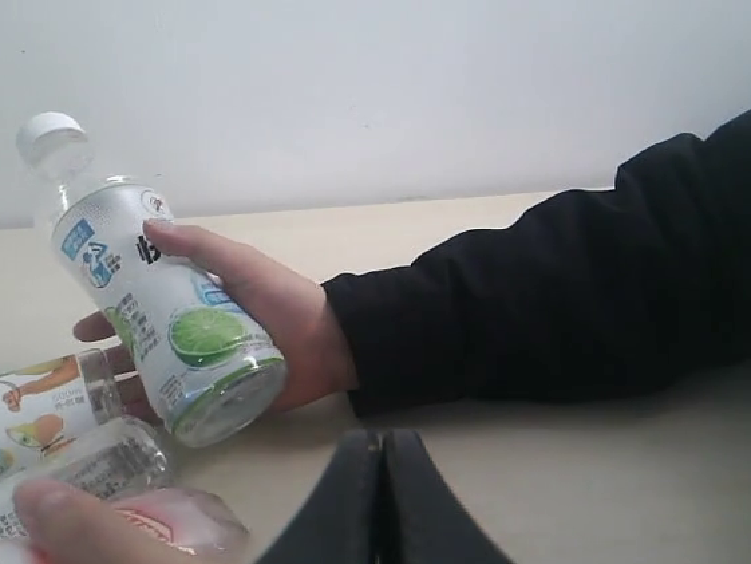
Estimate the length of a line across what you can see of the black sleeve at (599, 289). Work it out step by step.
Real size ≈ 12.3 cm
Edge pixels: (559, 194), (642, 392)
Size in the image = √((642 − 559)² + (392 − 194)²) = 215 px
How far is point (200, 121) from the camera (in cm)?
63.1
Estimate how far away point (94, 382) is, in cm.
32.4
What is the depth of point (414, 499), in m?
0.09
